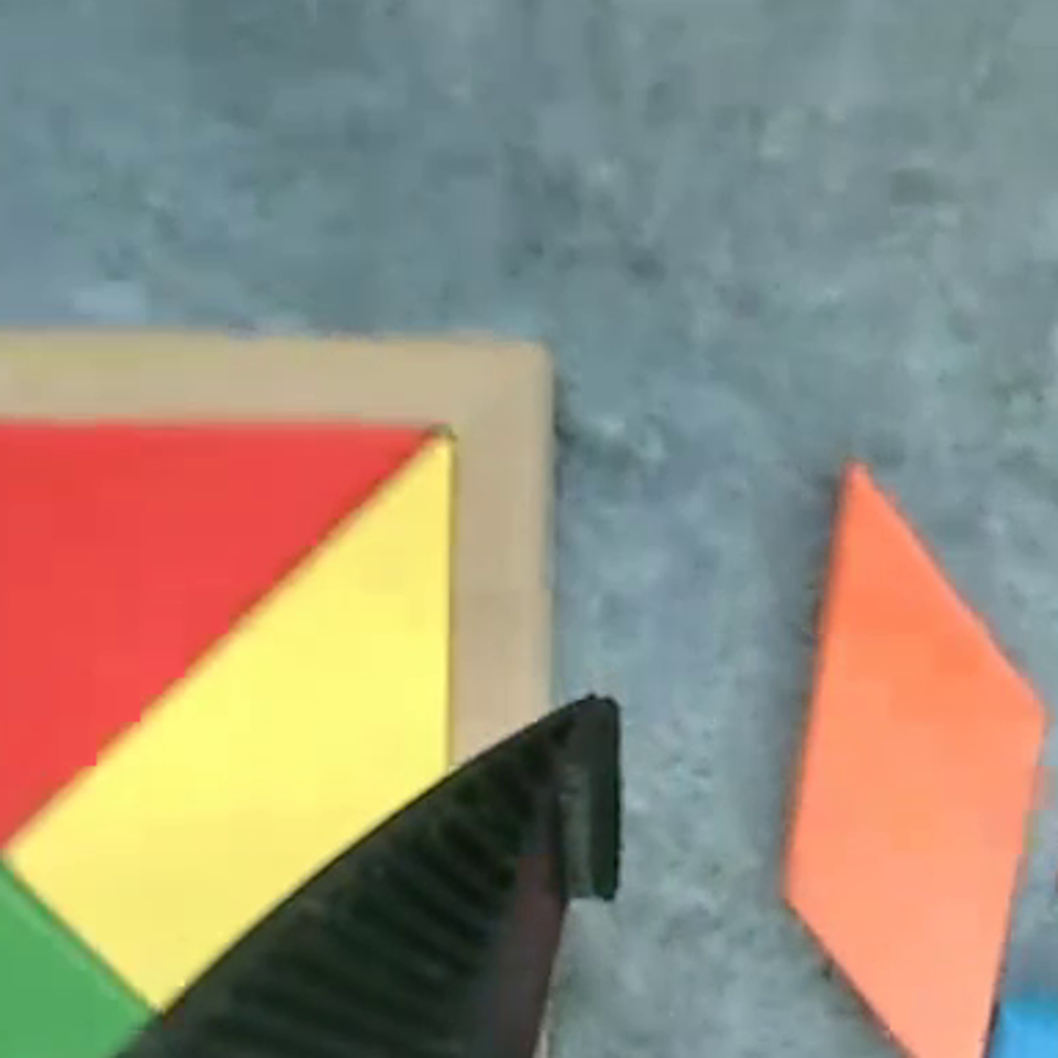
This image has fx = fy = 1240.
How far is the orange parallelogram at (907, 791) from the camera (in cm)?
14.1
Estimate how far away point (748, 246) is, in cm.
14.6
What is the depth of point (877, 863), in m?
0.140
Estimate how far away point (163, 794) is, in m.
0.140
